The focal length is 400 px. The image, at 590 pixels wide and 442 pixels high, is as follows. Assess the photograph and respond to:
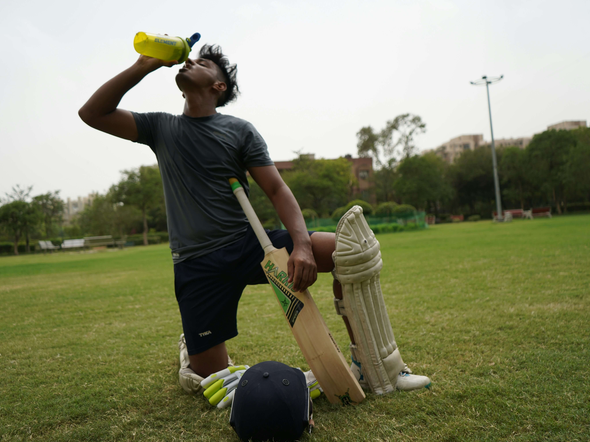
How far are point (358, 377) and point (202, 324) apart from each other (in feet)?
3.06

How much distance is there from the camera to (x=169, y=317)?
471 cm

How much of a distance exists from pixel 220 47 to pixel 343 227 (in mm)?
1569

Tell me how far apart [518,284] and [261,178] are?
401 cm

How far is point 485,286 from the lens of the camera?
499cm

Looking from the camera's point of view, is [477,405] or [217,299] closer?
[477,405]

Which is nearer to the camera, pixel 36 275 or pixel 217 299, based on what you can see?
pixel 217 299

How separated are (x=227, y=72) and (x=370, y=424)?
226 centimetres

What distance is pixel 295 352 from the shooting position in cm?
305

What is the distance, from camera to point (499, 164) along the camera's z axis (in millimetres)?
46074

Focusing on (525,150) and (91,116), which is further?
(525,150)

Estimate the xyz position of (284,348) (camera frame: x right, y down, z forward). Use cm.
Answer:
(-8, 101, 316)

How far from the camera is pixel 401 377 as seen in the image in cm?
220

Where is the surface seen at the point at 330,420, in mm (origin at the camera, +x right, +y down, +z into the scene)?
(165, 944, 1886)

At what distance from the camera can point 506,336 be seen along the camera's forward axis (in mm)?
2994

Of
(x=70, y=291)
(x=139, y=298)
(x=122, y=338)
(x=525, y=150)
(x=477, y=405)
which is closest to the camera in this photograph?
(x=477, y=405)

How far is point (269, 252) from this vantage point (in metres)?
2.15

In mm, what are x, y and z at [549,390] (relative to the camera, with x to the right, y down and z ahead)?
(1280, 853, 2024)

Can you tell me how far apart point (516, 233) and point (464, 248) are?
5.13 meters

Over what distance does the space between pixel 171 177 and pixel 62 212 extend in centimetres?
5491

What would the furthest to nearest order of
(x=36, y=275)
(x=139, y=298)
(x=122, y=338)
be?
(x=36, y=275) > (x=139, y=298) > (x=122, y=338)

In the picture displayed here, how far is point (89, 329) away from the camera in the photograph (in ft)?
14.1

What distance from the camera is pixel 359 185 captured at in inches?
2650
